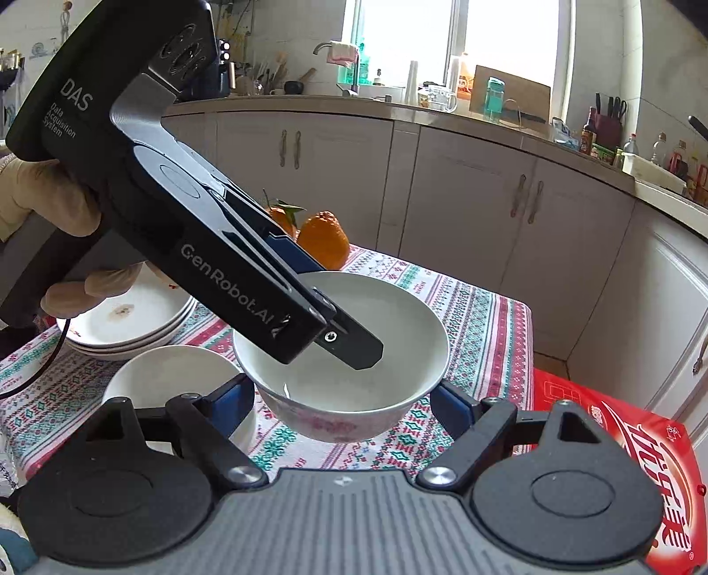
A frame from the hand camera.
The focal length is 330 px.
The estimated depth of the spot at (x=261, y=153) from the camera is one hundred sixteen centimetres.
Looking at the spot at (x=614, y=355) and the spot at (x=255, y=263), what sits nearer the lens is the spot at (x=255, y=263).
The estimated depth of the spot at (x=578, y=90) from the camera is ninety-three centimetres.
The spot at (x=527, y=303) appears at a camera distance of one hundred three centimetres.
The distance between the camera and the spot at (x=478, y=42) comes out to one hundred eight centimetres.
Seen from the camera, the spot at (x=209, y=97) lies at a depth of one hundred sixteen centimetres.
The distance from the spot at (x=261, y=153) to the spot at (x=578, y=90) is one hundred forty-one centimetres.
